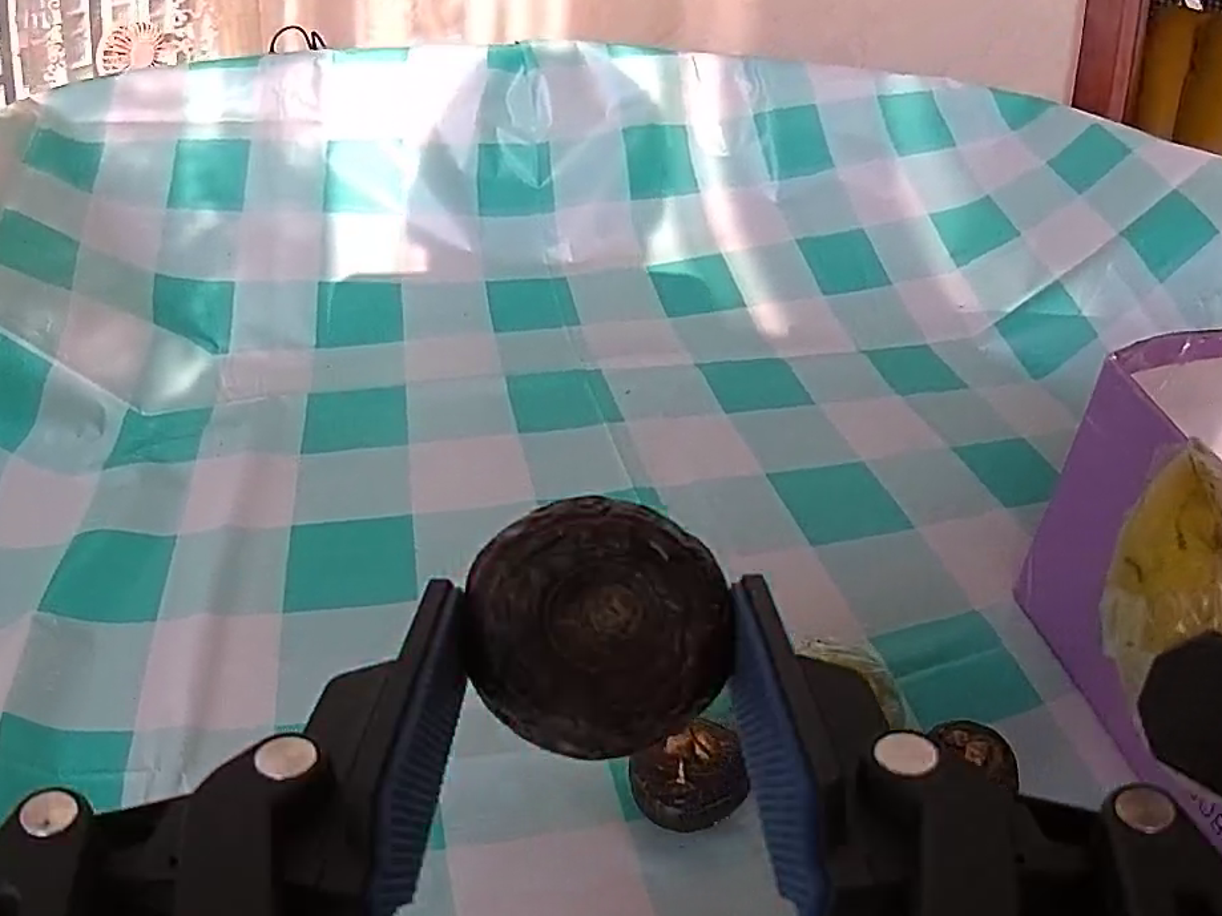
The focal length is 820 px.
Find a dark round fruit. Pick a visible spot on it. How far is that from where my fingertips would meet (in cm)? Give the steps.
Where the fingertips would meet: at (598, 615), depth: about 13.1 cm
Dark round fruit: at (592, 604), depth: about 11.1 cm
Forward = object depth - fingertip depth = 11.1 - 13.1 = -2.0 cm
Right of the fingertips: about -0.1 cm
Down from the fingertips: about -0.7 cm
Distance = sqrt(forward^2 + right^2 + down^2) = sqrt((-2.0)^2 + (-0.1)^2 + (-0.7)^2) = 2.1 cm
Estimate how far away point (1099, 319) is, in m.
0.468
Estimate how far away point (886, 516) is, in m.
0.370
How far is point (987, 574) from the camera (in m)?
0.334
